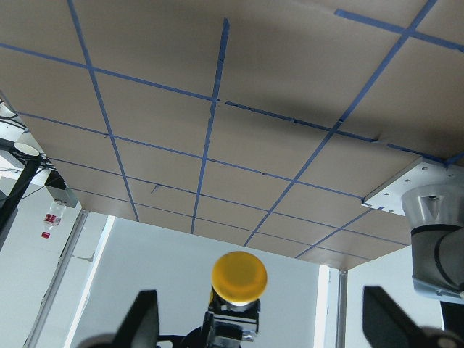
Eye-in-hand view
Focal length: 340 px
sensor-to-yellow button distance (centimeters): 29
